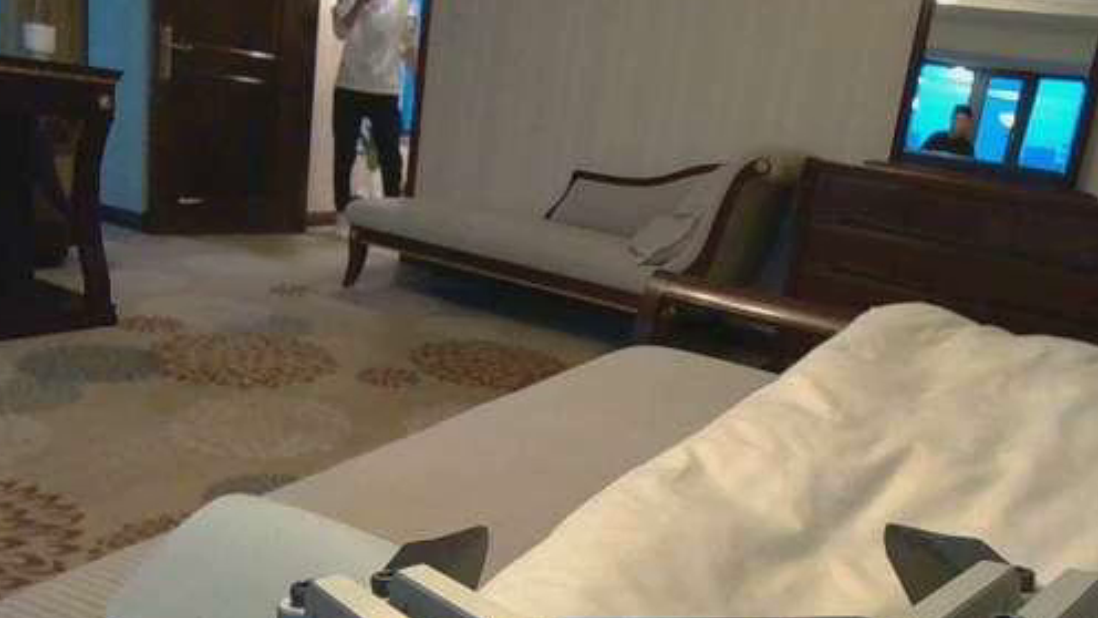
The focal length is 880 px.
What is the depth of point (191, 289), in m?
3.387
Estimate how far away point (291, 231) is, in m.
4.825
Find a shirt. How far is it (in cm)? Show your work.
Position in the image: (384, 32)
Edges: (335, 34), (415, 34)
Apparent size = 415 - 335 = 80 px
Actual size ≈ 38.8 cm
Depth = focal length · actual size / apparent size = 880 · 38.8 / 80 = 426.8 cm
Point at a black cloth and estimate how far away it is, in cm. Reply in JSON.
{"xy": [355, 105], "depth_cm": 440.9}
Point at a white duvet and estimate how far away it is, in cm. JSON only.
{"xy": [1076, 455], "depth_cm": 90.9}
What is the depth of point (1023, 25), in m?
3.270
